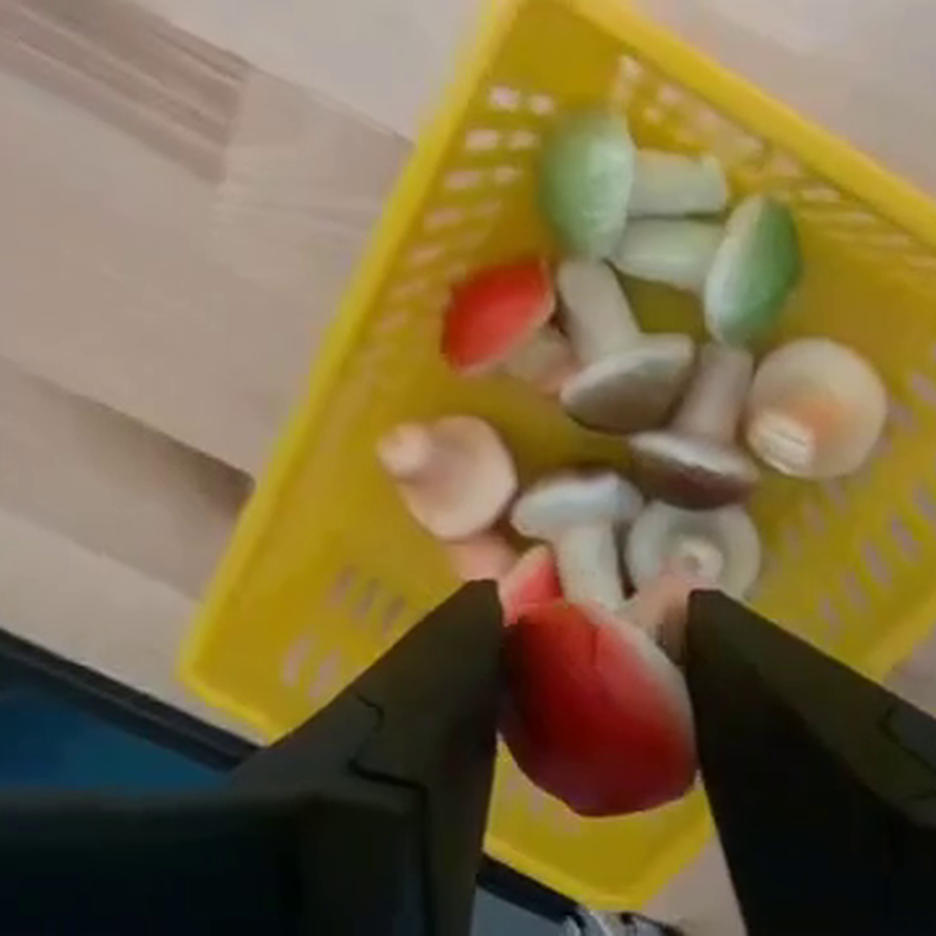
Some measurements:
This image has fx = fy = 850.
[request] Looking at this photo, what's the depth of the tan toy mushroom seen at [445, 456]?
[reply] 18.0 cm.
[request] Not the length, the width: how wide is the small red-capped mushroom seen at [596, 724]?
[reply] 2.0 cm.
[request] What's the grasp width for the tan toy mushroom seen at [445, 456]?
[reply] 2.5 cm.
